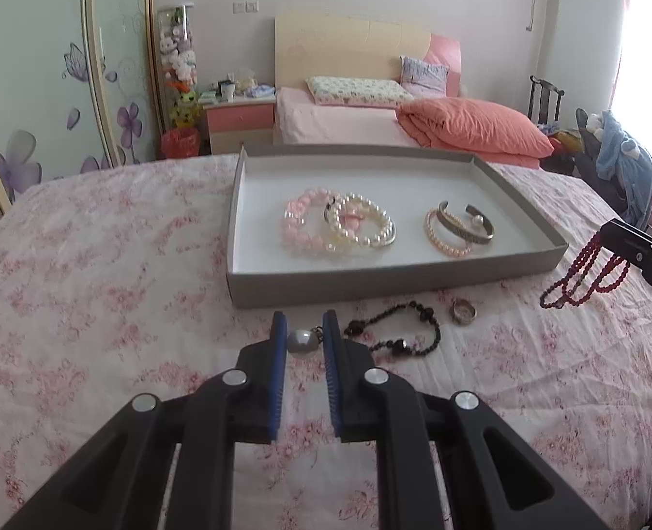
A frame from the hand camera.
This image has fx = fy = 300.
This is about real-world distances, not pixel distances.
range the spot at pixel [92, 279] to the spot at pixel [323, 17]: 84.5 inches
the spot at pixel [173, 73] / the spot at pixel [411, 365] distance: 82.3 inches
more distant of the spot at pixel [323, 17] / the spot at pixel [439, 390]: the spot at pixel [323, 17]
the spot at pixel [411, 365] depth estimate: 7.0 inches
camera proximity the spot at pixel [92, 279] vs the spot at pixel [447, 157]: the spot at pixel [92, 279]
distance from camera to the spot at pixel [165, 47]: 50.9 inches
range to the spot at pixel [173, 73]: 57.0 inches
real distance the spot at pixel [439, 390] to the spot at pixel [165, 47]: 83.4 inches
